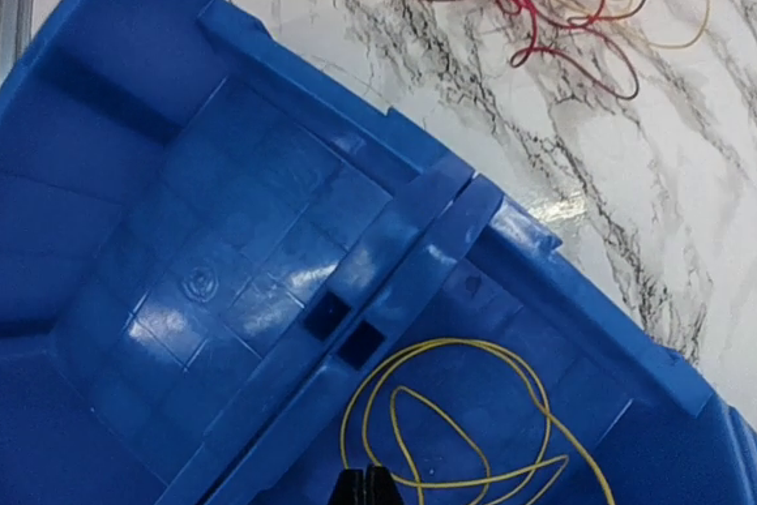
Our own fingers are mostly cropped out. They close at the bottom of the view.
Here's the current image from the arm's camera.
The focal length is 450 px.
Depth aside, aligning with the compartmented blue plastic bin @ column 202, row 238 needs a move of 8.2 centimeters left and 0.1 centimeters up.
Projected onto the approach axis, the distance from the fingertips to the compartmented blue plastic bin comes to 14.4 centimeters.
